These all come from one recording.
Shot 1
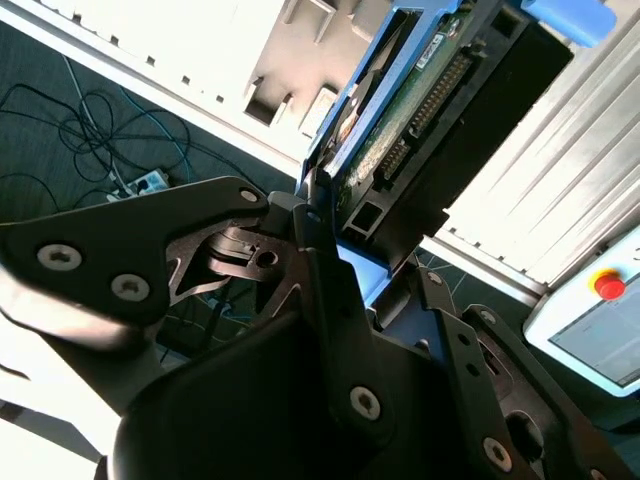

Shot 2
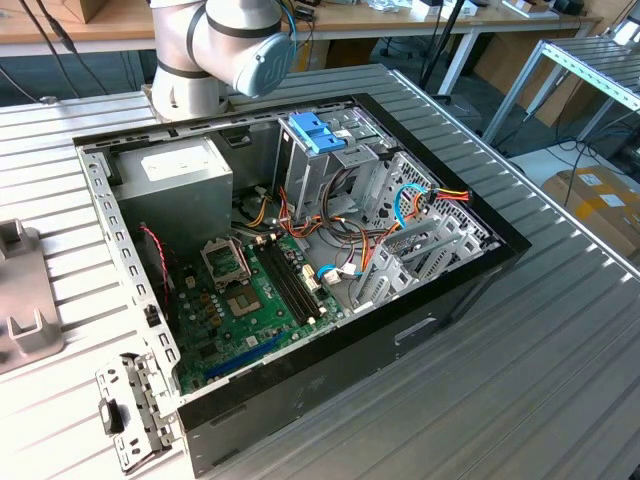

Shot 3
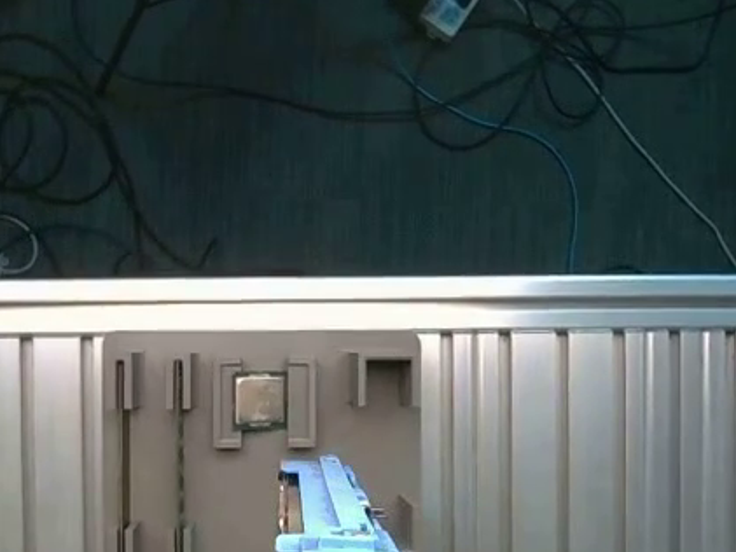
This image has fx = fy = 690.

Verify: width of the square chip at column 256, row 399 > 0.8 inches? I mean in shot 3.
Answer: yes
